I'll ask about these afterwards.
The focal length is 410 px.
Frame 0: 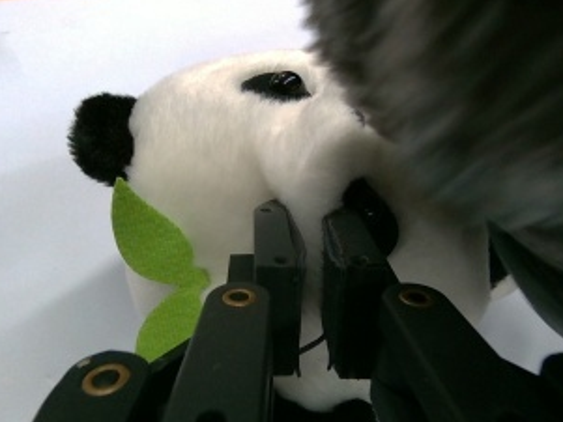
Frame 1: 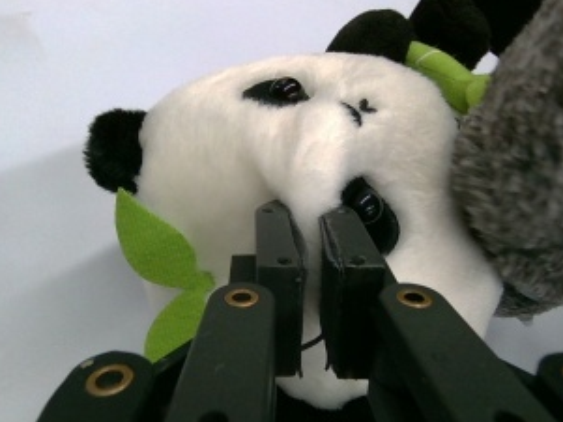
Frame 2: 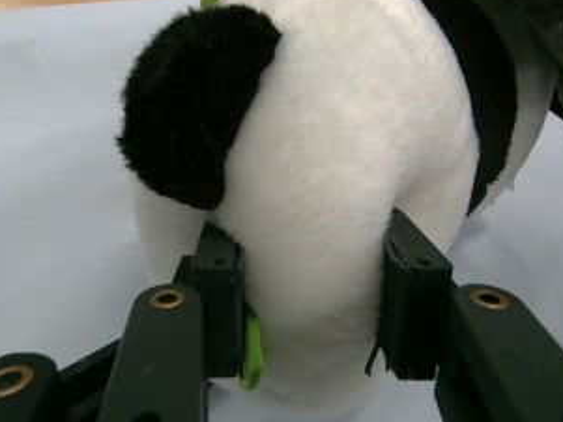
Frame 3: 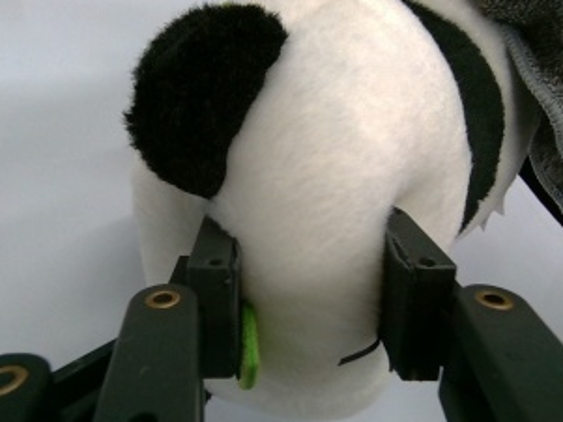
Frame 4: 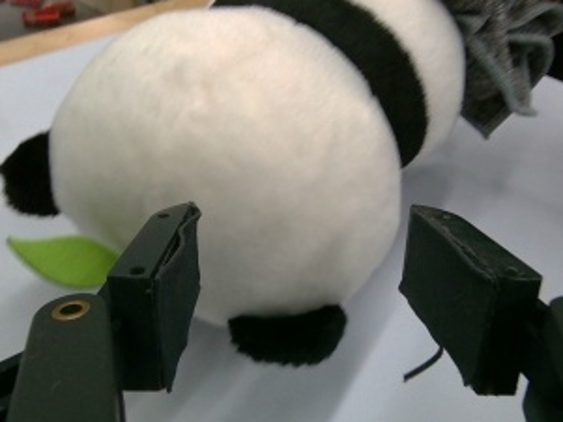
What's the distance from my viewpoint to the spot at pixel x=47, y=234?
19.9 cm
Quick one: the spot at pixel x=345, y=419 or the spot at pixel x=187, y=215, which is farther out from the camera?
the spot at pixel x=345, y=419
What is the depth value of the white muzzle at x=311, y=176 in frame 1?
9.8 cm
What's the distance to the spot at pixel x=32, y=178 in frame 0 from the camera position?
20.4 cm
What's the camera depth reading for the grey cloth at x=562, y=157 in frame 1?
11.4 cm
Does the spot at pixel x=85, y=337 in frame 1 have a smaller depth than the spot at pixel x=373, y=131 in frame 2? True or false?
false
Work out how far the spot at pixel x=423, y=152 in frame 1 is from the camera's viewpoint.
11.9 cm
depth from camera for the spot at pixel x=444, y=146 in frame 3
10.9 cm
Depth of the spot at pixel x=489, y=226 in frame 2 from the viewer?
29.7 cm
